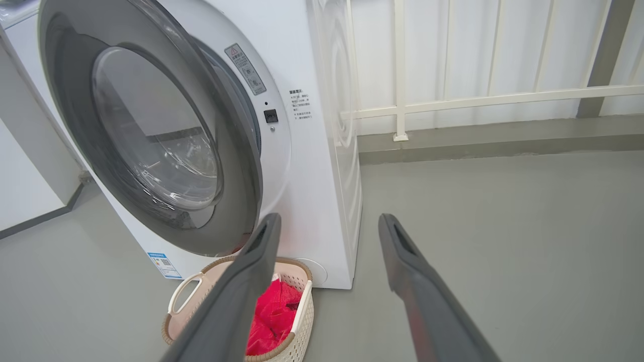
what depth is the point at (452, 97) at
[cm] Tell me briefly. Answer: 124.5 cm from the camera.
Report the depth difference of the point at (45, 170) with respect to the point at (588, 148). [cm] Answer in a sentence. Answer: It's 37.2 cm farther away.
Checking: how far is the point at (364, 39) from my camera right now in cm? Tell me briefly. Answer: Looks like 119.0 cm.
What's farther from the viewpoint: the point at (302, 185) or the point at (516, 62)? Answer in a sentence. Answer: The point at (516, 62) is deeper.
At what distance from the camera does the point at (473, 87) appear in cm? Answer in a sentence. Answer: It's roughly 120.1 cm from the lens.
What's the 3D distance the point at (588, 148) to the point at (45, 170) in cm? Answer in a sentence. Answer: That's roughly 287.2 cm.
